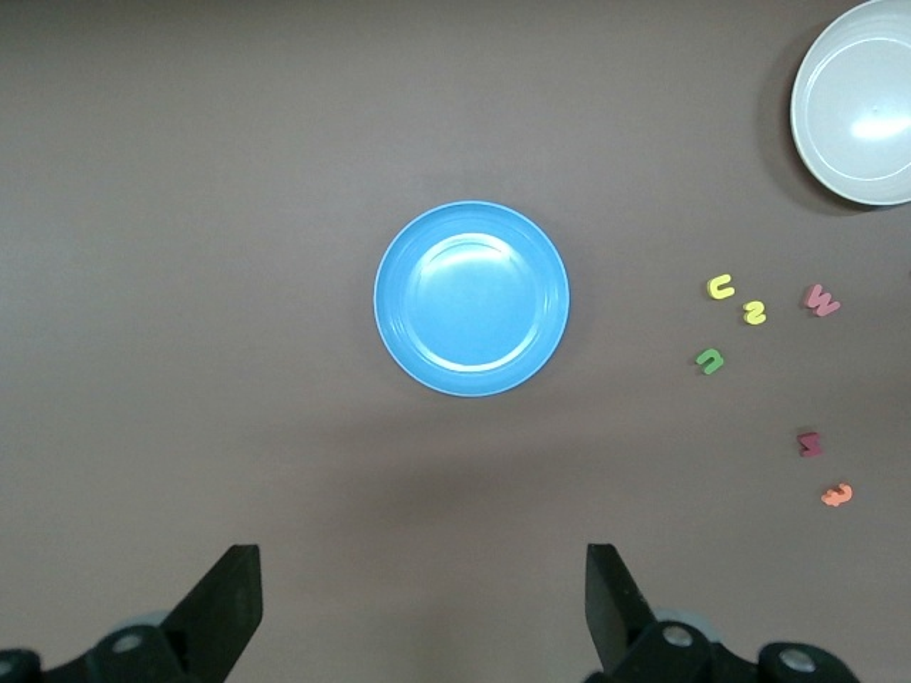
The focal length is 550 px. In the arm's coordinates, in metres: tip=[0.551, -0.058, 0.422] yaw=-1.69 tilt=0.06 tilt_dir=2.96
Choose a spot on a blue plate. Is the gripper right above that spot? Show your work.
Blue plate: pixel (473, 285)
Spot straight below the gripper: (451, 349)
Error right in the picture ≈ 0.023 m
Error up in the picture ≈ 0.066 m
Picture right, in the arm's axes = (cos(yaw), sin(yaw)) = (cos(-1.69), sin(-1.69)) = (-0.119, -0.993)
Picture up, in the arm's axes = (-sin(yaw), cos(yaw)) = (0.993, -0.119)
Move = error right * picture right + error up * picture up = 0.023 * (-0.119, -0.993) + 0.066 * (0.993, -0.119) = (0.063, -0.031) m
New position = tip + move = (0.551, -0.058) + (0.063, -0.031) = (0.614, -0.089) m
Length of the move = sqrt(0.063^2 + (-0.031)^2) = 0.070 m
Lined up (within 0.02 m)? 0.070 >= 0.02, so no
